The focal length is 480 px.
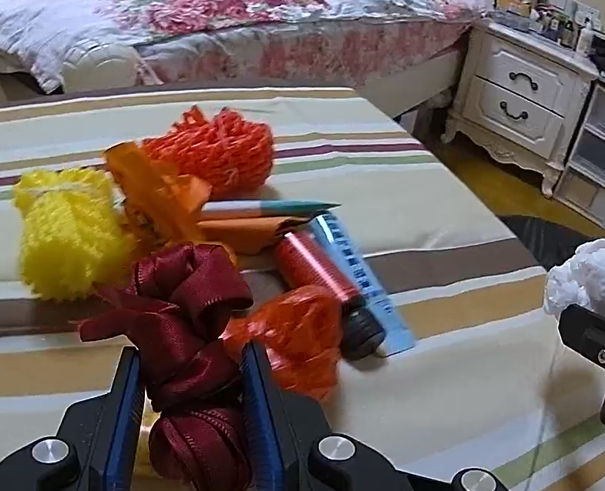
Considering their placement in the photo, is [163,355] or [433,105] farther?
[433,105]

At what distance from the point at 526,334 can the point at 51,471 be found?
249 mm

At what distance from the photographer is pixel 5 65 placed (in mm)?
582

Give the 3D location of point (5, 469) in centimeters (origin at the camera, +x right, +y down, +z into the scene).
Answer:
(-4.8, 3.9, 6.1)

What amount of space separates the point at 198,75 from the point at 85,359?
587mm

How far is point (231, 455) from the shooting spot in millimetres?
103

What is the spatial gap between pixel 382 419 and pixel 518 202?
1.725 metres

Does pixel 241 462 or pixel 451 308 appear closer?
pixel 241 462

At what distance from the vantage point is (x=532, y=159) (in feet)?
5.760

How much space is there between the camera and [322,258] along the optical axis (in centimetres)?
23.7

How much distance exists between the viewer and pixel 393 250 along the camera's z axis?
28.1 cm

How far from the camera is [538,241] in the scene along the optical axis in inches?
19.35

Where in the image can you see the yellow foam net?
[66,235]

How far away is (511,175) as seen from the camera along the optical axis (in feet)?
6.092

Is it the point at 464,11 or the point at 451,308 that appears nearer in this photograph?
the point at 451,308

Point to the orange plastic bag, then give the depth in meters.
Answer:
(301, 335), 0.170 meters

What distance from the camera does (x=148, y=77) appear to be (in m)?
0.569

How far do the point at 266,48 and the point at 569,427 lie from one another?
74.9cm

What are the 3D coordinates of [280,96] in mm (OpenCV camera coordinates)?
(-18, -141, 436)
